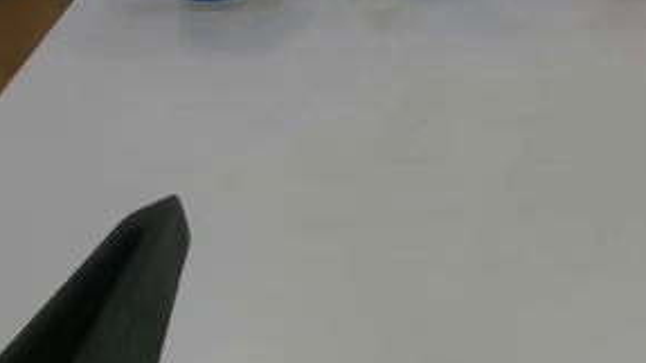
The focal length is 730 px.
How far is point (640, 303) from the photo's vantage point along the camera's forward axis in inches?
11.19

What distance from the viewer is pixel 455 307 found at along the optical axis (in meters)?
0.292

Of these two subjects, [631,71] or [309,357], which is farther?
[631,71]

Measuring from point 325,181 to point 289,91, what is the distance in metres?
0.088

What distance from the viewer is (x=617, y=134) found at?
377 millimetres

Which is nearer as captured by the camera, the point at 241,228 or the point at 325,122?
the point at 241,228

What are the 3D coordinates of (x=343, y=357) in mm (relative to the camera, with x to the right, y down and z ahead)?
(8, 68, 279)

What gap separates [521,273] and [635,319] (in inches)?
2.01

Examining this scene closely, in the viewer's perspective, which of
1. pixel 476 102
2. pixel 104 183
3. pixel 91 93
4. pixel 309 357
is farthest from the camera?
pixel 91 93

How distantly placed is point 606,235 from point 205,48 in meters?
0.282

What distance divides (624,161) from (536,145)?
0.046 meters

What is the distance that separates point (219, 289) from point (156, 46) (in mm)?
228

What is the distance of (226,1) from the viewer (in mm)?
535

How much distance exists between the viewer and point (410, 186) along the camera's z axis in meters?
0.357

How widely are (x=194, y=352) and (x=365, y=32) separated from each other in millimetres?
267

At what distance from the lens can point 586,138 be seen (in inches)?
14.79

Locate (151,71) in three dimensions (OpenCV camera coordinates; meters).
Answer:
(-0.101, -0.065, 0.464)

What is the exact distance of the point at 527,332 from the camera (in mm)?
278

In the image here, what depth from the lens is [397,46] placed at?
46.7cm

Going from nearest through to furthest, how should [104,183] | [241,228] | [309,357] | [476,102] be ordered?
[309,357]
[241,228]
[104,183]
[476,102]

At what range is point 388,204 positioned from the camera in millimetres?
349

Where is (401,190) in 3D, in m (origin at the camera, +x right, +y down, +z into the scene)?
(0.039, 0.005, 0.356)

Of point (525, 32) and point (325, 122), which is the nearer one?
point (325, 122)
